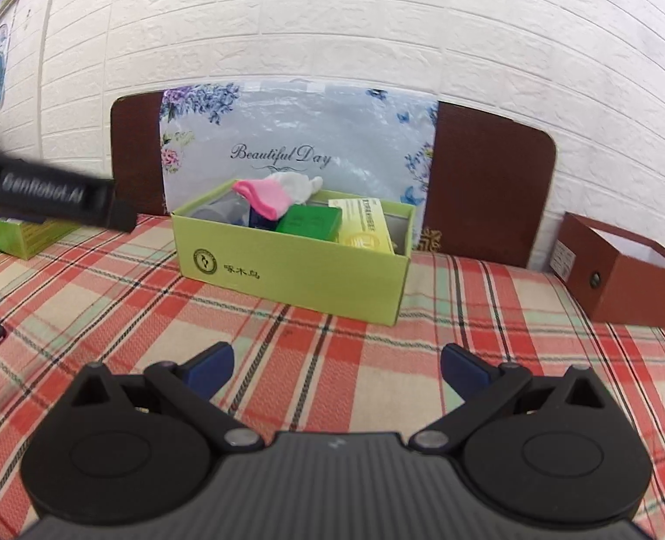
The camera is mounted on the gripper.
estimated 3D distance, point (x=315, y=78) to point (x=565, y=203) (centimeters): 47.5
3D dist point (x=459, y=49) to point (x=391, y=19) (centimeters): 11.4
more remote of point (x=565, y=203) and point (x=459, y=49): point (x=565, y=203)
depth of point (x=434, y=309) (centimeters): 37.1
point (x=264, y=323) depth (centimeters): 32.8
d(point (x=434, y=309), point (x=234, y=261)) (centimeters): 23.8
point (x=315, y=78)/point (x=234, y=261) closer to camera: point (x=234, y=261)
